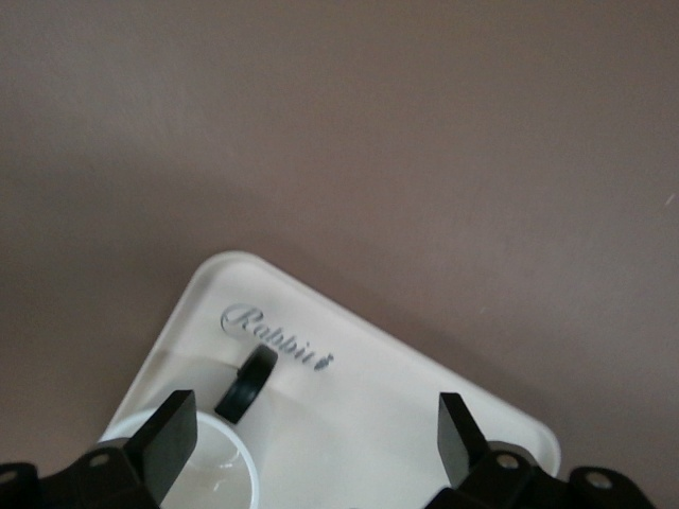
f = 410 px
Operator: The gripper should point straight at the white ceramic cup at [202, 468]. How far must it move in each in-plane direction (millimetres)? No need to be exact. Say it as you would aloud.
Robot: ninety-six millimetres left; one hundred seven millimetres down
